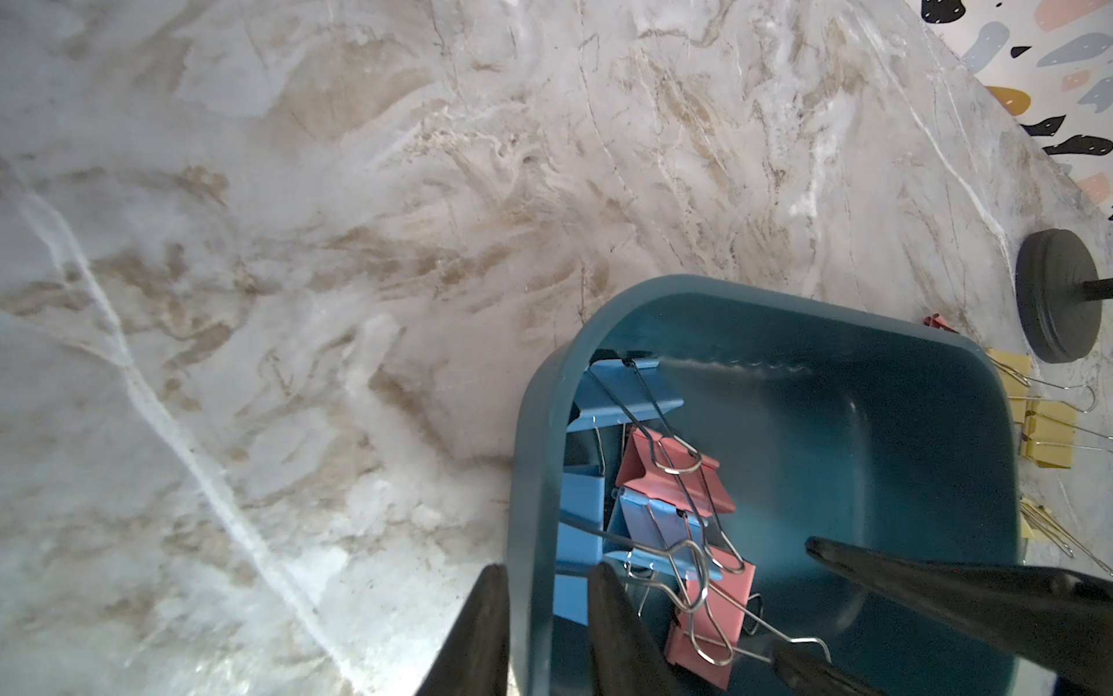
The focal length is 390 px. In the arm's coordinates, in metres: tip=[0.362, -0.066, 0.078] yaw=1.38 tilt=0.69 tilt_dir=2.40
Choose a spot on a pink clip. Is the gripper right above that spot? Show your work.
Pink clip: pixel (639, 474)
Spot straight below the gripper: (485, 509)
Error right in the image ≈ 0.062 m
Error up in the image ≈ 0.011 m
Image right, in the arm's axes = (cos(yaw), sin(yaw)) = (cos(1.38), sin(1.38)) = (0.190, 0.982)
Image up, in the arm's axes = (-sin(yaw), cos(yaw)) = (-0.982, 0.190)
Move = error right · image right + error up · image up = 0.062 · (0.190, 0.982) + 0.011 · (-0.982, 0.190) = (0.001, 0.063) m
New position = tip + move = (0.362, -0.066) + (0.001, 0.063) = (0.363, -0.003) m
Distance to move = √(0.001² + 0.063²) = 0.063 m
Lined up (within 0.02 m)? 0.063 ≥ 0.02, so no
